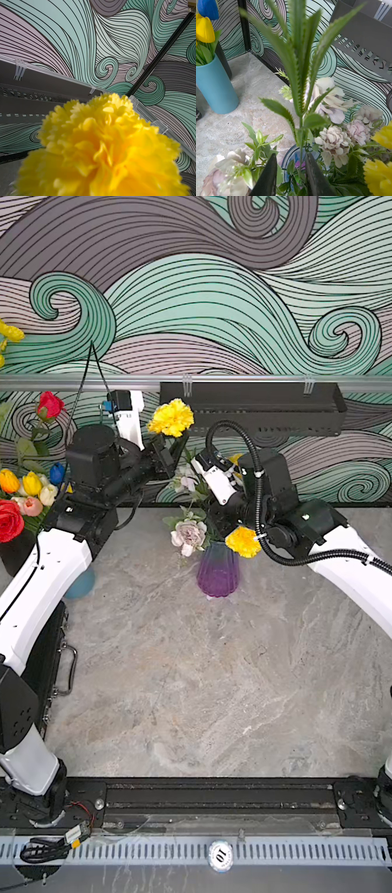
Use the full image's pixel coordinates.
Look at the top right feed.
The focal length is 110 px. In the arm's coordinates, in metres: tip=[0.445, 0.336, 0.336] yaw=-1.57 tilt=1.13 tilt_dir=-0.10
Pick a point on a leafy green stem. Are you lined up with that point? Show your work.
Leafy green stem: at (299, 85)
Spot straight below the gripper: (268, 180)
Offset right in the image ≈ -0.007 m, ignoring height (the point only appears right of the landing spot because of the viewpoint)
Offset up in the image ≈ 0.027 m
Image right, in the arm's axes = (cos(yaw), sin(yaw)) = (cos(-1.57), sin(-1.57)) = (0.001, -1.000)
Image up, in the arm's axes = (-sin(yaw), cos(yaw)) = (1.000, 0.001)
Move = offset right × image right + offset up × image up = -0.007 × (0.001, -1.000) + 0.027 × (1.000, 0.001) = (0.027, 0.007) m
New position = tip + move = (0.445, 0.336) + (0.027, 0.007) = (0.472, 0.343) m
Length of the move = √(0.027² + 0.007²) = 0.028 m
Lined up (within 0.02 m)? 0.028 ≥ 0.02, so no
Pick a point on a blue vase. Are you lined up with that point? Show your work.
Blue vase: at (212, 85)
Spot straight below the gripper: (268, 180)
Offset right in the image ≈ -0.198 m
Offset up in the image ≈ 0.205 m
Image right, in the arm's axes = (cos(yaw), sin(yaw)) = (cos(-1.57), sin(-1.57)) = (0.001, -1.000)
Image up, in the arm's axes = (-sin(yaw), cos(yaw)) = (1.000, 0.001)
Move = offset right × image right + offset up × image up = -0.198 × (0.001, -1.000) + 0.205 × (1.000, 0.001) = (0.205, 0.198) m
New position = tip + move = (0.445, 0.336) + (0.205, 0.198) = (0.650, 0.534) m
Length of the move = √(0.205² + 0.198²) = 0.285 m
Lined up (within 0.02 m)? 0.285 ≥ 0.02, so no
